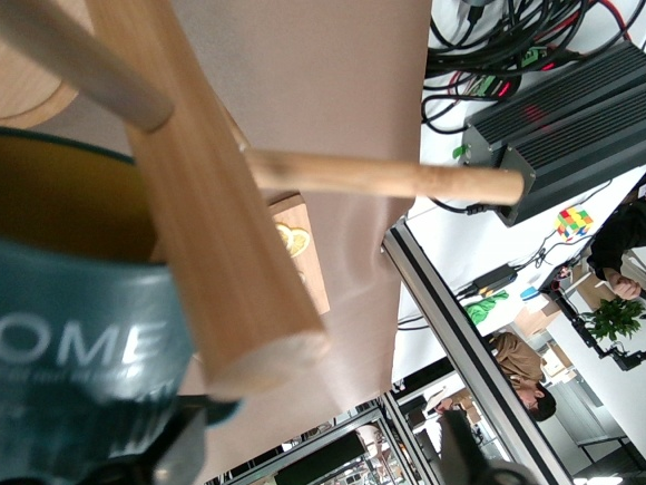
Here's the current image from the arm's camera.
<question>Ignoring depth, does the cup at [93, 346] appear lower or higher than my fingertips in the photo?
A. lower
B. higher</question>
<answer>B</answer>
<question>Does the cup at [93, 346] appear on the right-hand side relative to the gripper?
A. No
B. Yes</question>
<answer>A</answer>
